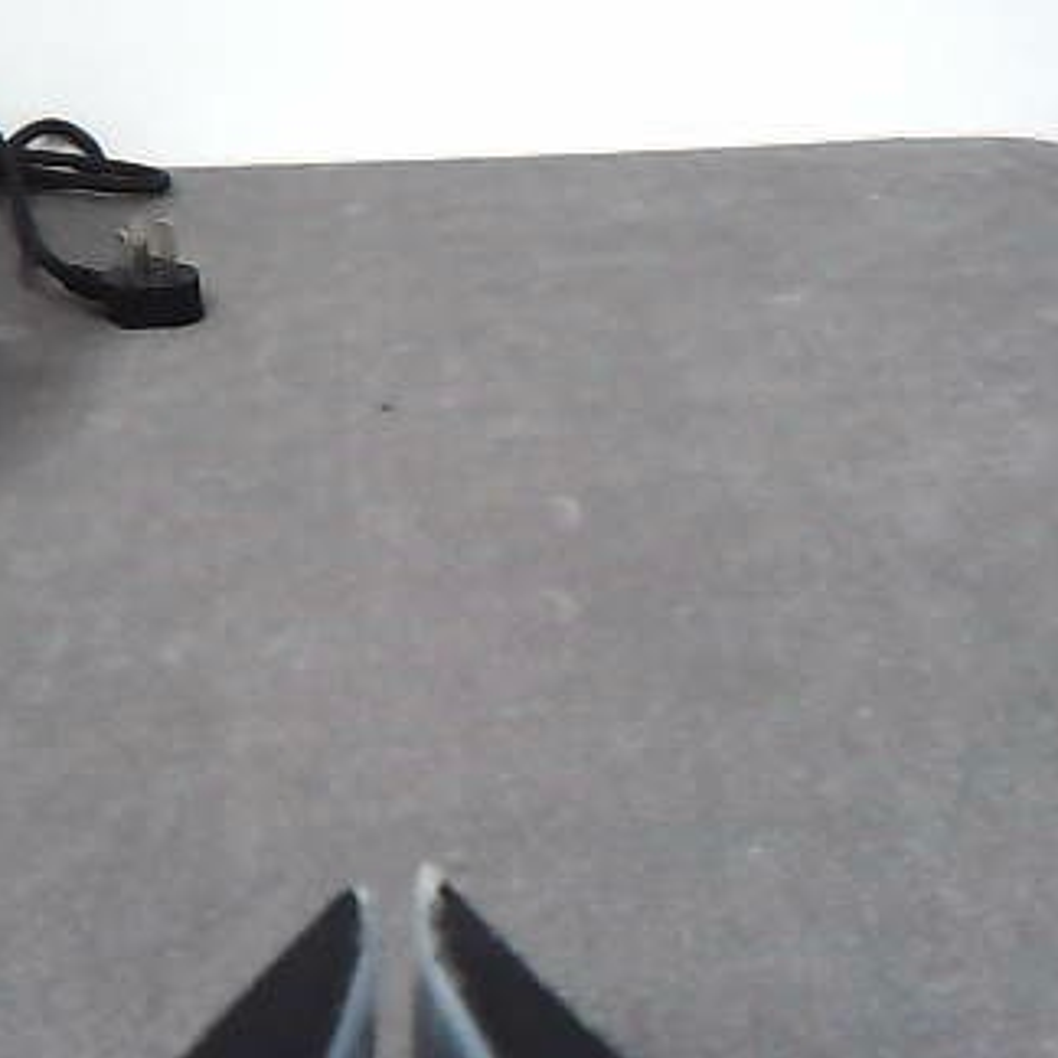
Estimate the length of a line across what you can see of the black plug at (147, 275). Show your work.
Real span ≈ 3.3 cm
Edge pixels: (108, 280), (196, 269)
Span in the image = √((196 - 108)² + (280 - 269)²) = 89 px
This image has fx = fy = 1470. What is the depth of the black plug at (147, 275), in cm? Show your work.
Distance from the camera = focal length · real span / span in the image = 1470 · 3.3 / 89 = 54.5 cm
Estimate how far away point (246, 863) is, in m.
0.312
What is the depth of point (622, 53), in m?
0.707
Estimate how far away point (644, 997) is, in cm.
28.1
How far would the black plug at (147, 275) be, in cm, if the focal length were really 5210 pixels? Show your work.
Distance from the camera = focal length · real span / span in the image = 5210 · 3.3 / 89 = 193.2 cm
